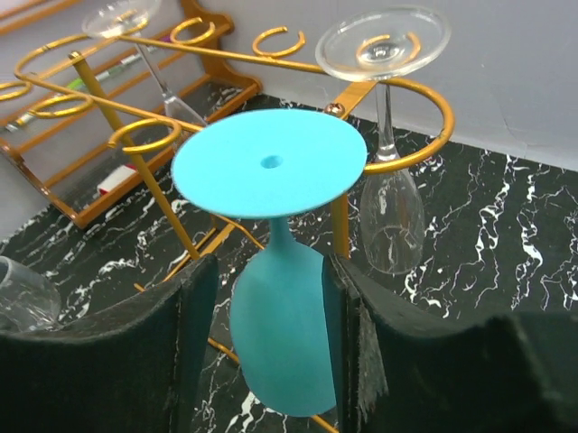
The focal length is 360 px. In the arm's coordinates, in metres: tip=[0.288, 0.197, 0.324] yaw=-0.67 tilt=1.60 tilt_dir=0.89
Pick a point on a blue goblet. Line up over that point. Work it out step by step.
Blue goblet: at (264, 164)
Where the gripper would land: (270, 259)
Offset right in the picture: about 0.004 m
Offset up in the picture: about 0.024 m
Picture right, in the arm's axes = (cos(yaw), sin(yaw)) = (cos(-0.67), sin(-0.67)) = (0.784, -0.621)
Picture up, in the arm's axes = (-sin(yaw), cos(yaw)) = (0.621, 0.784)
Move = offset right * picture right + offset up * picture up = 0.004 * (0.784, -0.621) + 0.024 * (0.621, 0.784) = (0.018, 0.016) m
Goal = tip + move = (0.288, 0.197) + (0.018, 0.016) = (0.306, 0.213) m
Length of the move = sqrt(0.018^2 + 0.016^2) = 0.024 m
Lined up before the move (within 0.02 m)? 0.024 >= 0.02, so no
